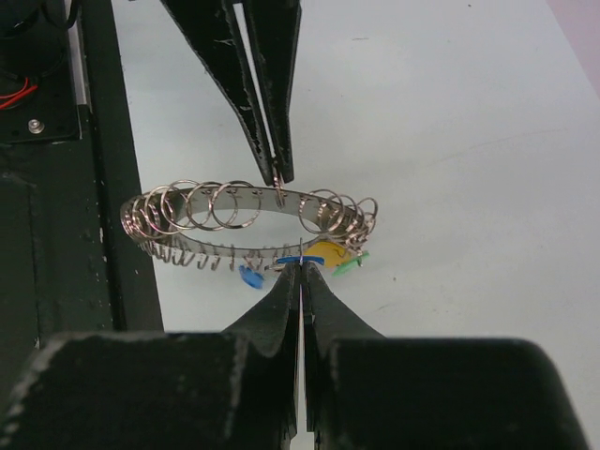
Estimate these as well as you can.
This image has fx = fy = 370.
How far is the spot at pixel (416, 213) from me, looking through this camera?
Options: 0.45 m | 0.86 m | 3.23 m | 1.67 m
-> 0.45 m
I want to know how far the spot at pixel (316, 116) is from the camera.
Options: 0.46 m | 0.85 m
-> 0.46 m
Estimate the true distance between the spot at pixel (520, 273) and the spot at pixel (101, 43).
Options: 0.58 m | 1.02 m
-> 0.58 m
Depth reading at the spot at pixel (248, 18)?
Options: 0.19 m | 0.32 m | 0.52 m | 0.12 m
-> 0.12 m
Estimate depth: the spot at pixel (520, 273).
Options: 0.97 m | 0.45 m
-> 0.45 m
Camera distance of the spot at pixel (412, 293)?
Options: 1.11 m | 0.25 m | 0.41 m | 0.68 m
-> 0.41 m
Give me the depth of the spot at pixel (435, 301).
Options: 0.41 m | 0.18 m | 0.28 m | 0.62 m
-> 0.41 m
